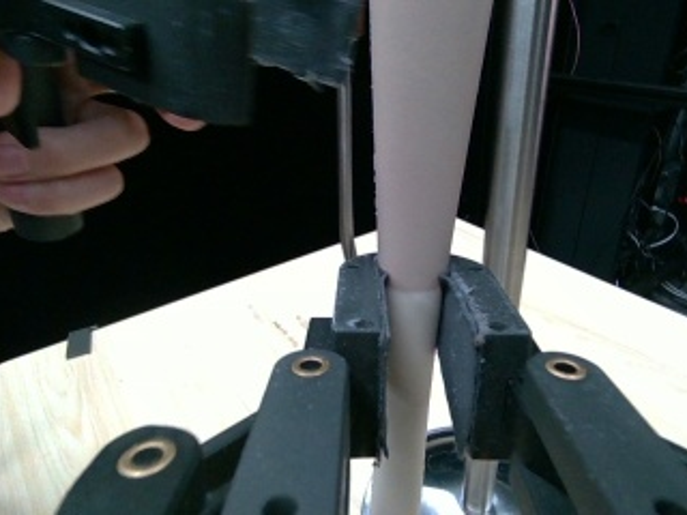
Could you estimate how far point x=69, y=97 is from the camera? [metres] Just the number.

0.177

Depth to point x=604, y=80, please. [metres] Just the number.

1.065

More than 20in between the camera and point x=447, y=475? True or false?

False.

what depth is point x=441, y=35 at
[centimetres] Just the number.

6.3

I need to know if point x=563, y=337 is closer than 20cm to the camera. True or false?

False.

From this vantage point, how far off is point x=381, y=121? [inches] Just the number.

2.9

